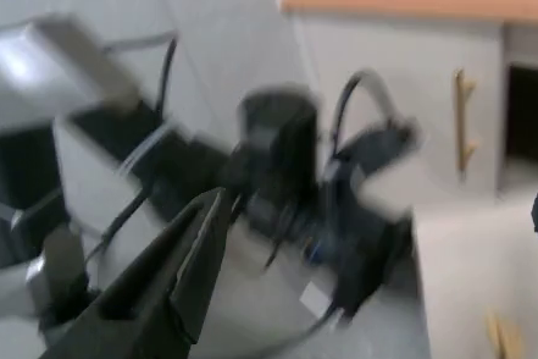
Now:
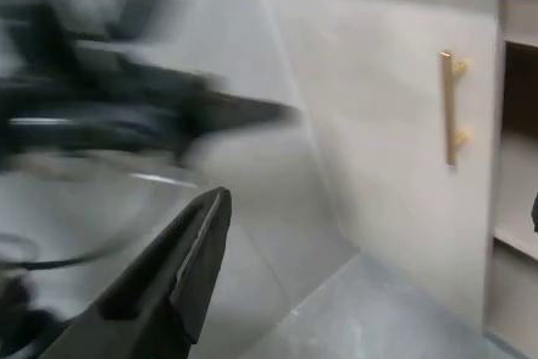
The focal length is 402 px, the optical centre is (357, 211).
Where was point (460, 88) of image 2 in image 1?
[469, 105]
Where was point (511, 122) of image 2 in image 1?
[514, 146]
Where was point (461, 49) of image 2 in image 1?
[471, 69]
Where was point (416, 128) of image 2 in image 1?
[430, 142]
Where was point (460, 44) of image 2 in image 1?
[468, 66]
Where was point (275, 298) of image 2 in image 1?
[289, 312]
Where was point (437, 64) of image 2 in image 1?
[451, 83]
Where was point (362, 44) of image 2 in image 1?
[385, 69]
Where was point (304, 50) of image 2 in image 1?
[331, 76]
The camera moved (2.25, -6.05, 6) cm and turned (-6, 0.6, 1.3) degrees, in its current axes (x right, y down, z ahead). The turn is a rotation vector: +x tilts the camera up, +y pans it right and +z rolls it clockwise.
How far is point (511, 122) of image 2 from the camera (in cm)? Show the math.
Match in image 1: (514, 146)
Lens distortion: small
With the camera's turn undone = (514, 146) rotated by (6, -0.6, -1.3) degrees = (511, 99)
Parallax in y = 99 - 122 = -23 px
Pixels from centre = 99 - 211 = -112 px
Depth = (focal length * move down - pixels from centre * move ahead) / parallax = (402 * (-6.05) - (-112) * 6) / (-23) = (-2432.1 - (-672)) / (-23) = -1760.1 / (-23) = 76.5 cm
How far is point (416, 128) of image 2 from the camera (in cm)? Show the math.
Match in image 1: (430, 142)
Lens distortion: small
With the camera's turn undone = (430, 142) rotated by (6, -0.6, -1.3) degrees = (425, 96)
Parallax in y = 96 - 128 = -32 px
Pixels from centre = 96 - 211 = -115 px
Depth = (focal length * move down - pixels from centre * move ahead) / parallax = (402 * (-6.05) - (-115) * 6) / (-32) = (-2432.1 - (-690)) / (-32) = -1742.1 / (-32) = 54.4 cm
